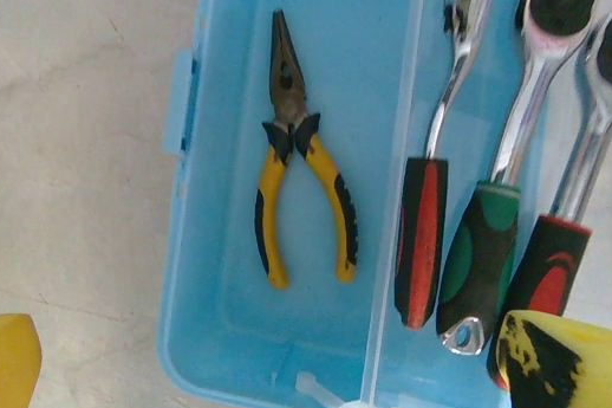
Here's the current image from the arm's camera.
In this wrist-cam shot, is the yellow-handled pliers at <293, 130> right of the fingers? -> yes
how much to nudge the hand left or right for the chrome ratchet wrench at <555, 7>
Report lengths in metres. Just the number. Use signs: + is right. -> +0.108
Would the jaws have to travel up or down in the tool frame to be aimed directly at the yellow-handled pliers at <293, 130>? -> down
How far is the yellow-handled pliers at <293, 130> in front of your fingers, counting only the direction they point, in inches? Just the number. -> 7.2
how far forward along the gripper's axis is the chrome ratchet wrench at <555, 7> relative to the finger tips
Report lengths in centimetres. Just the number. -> 11.2
